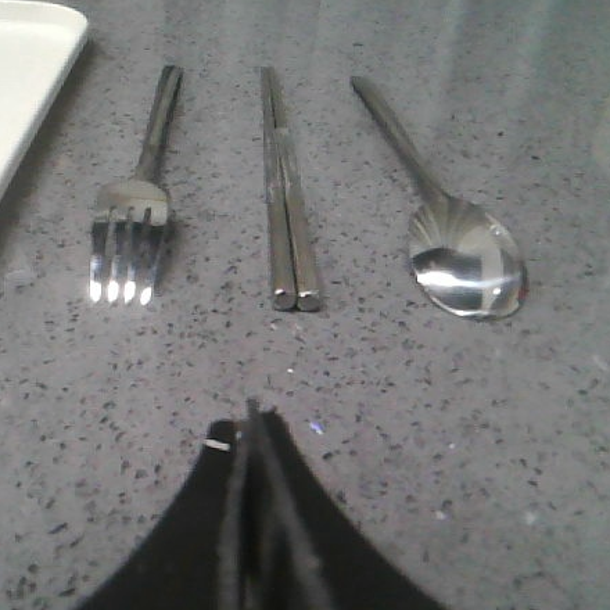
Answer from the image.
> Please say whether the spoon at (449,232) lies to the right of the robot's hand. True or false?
True.
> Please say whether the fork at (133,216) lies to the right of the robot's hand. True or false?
False.
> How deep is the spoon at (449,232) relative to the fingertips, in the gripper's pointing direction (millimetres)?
About 127 mm along the axis.
